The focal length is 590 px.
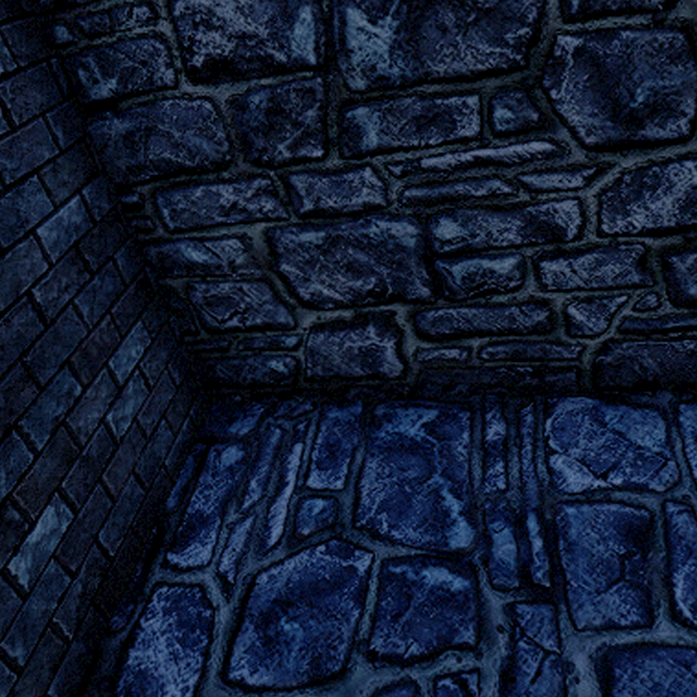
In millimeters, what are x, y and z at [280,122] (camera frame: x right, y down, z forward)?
(-315, -1050, 2591)

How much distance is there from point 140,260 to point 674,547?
115 inches

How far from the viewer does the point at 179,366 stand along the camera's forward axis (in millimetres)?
3567

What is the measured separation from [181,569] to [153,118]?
2.20m

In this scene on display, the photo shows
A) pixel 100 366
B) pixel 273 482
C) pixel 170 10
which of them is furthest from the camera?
pixel 273 482

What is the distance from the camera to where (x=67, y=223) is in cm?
264

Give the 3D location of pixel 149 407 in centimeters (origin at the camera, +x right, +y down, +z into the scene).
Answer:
(-108, 29, 327)

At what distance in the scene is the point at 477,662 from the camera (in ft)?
8.19

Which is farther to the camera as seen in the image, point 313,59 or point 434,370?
point 434,370

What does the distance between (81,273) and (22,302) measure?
15.0 inches

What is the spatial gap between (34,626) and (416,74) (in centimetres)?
272

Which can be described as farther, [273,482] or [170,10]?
[273,482]

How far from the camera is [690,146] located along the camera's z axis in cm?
238

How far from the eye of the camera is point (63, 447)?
8.69 feet

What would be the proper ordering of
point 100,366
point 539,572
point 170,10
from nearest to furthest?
point 170,10 → point 539,572 → point 100,366

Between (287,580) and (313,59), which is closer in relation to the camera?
(313,59)

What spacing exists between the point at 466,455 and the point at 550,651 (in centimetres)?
100

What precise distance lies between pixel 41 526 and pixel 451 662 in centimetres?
174

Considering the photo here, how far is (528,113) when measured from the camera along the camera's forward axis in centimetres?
239

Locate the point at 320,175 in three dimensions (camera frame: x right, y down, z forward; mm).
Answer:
(-134, -842, 2740)

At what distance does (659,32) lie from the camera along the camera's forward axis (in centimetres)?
211

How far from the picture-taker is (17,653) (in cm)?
243

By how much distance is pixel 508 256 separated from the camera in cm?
287
